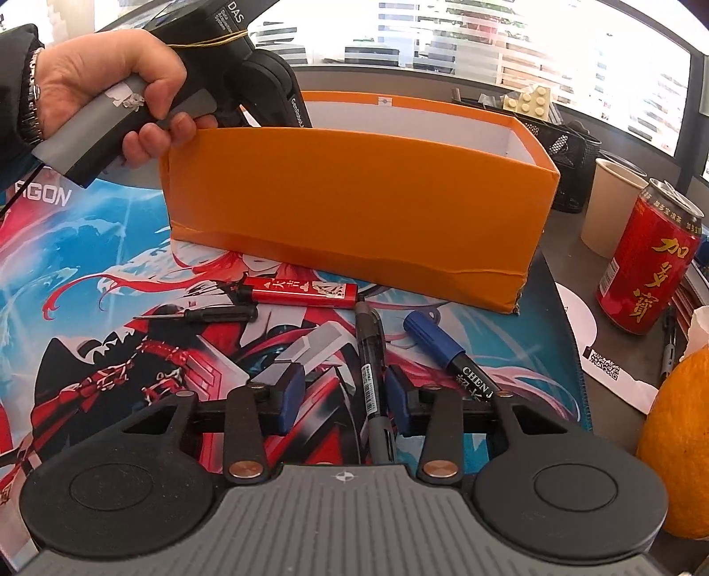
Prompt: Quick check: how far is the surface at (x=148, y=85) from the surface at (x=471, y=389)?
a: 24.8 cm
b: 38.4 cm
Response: a

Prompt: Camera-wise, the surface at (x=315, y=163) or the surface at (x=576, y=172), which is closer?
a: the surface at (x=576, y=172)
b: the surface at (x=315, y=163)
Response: b

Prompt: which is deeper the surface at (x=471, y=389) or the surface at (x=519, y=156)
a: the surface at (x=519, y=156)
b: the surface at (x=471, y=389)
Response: a

